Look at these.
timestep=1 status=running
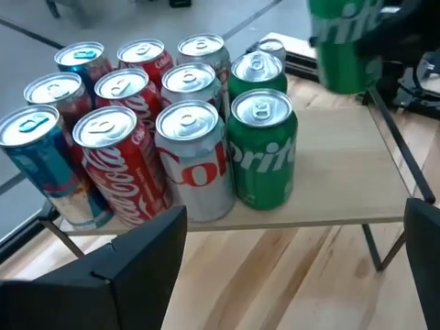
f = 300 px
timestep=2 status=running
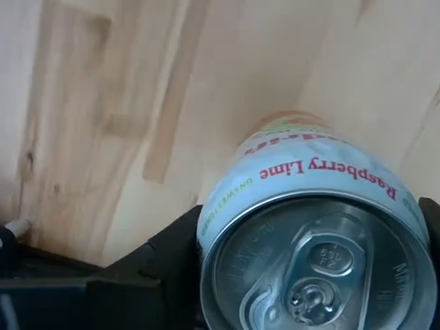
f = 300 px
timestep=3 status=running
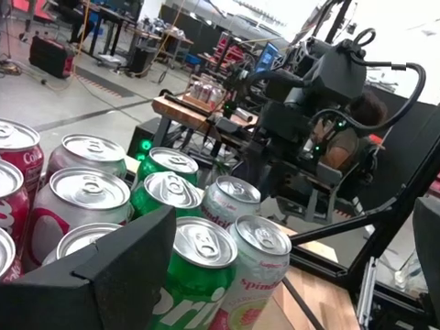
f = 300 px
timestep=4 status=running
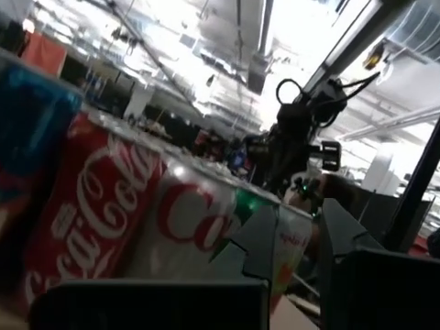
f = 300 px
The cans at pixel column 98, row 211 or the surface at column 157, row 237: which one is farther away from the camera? the surface at column 157, row 237
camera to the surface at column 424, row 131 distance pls 440.4 cm
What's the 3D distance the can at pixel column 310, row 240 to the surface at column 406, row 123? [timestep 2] 18.8 cm
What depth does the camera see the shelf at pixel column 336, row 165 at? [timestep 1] 36.8 cm
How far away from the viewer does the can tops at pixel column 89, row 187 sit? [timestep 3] 22.7 cm
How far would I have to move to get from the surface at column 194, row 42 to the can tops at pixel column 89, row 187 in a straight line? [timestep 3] 570.7 cm
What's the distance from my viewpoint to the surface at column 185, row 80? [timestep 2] 20.9 cm
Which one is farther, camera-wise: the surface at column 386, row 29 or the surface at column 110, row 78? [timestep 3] the surface at column 110, row 78
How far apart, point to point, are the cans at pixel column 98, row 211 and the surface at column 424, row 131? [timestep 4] 539.3 cm
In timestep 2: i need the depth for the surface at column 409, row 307 7.2 cm
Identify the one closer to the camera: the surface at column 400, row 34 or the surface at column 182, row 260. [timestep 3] the surface at column 182, row 260
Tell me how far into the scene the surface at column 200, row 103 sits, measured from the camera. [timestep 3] 199.5 cm
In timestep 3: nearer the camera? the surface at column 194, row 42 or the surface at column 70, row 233 the surface at column 70, row 233
